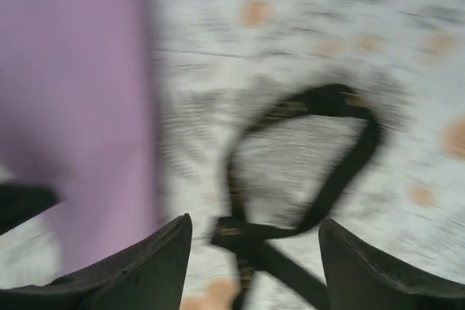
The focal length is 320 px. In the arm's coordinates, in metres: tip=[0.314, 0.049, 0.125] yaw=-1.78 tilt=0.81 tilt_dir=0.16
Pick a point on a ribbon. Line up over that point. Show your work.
Ribbon: at (305, 176)
Spot straight below the gripper: (308, 189)
Gap right in the picture ≈ -0.003 m
Gap up in the picture ≈ 0.011 m
Picture right, in the arm's axes = (cos(yaw), sin(yaw)) = (cos(-1.78), sin(-1.78)) = (-0.208, -0.978)
Picture up, in the arm's axes = (-sin(yaw), cos(yaw)) = (0.978, -0.208)
Move = gap right × picture right + gap up × picture up = -0.003 × (-0.208, -0.978) + 0.011 × (0.978, -0.208) = (0.011, 0.001) m
New position = tip + move = (0.314, 0.049) + (0.011, 0.001) = (0.325, 0.050) m
Length of the move = √(0.011² + 0.001²) = 0.011 m
Already lined up (within 0.02 m)? 0.011 < 0.02, so yes
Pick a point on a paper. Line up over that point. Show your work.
Paper: at (80, 112)
Spot straight below the gripper: (308, 189)
Gap right in the picture ≈ -0.244 m
Gap up in the picture ≈ 0.070 m
Picture right, in the arm's axes = (cos(yaw), sin(yaw)) = (cos(-1.78), sin(-1.78)) = (-0.208, -0.978)
Picture up, in the arm's axes = (-sin(yaw), cos(yaw)) = (0.978, -0.208)
Move = gap right × picture right + gap up × picture up = -0.244 × (-0.208, -0.978) + 0.070 × (0.978, -0.208) = (0.119, 0.224) m
New position = tip + move = (0.314, 0.049) + (0.119, 0.224) = (0.433, 0.273) m
Length of the move = √(0.119² + 0.224²) = 0.254 m
Already lined up (within 0.02 m)? 0.254 ≥ 0.02, so no
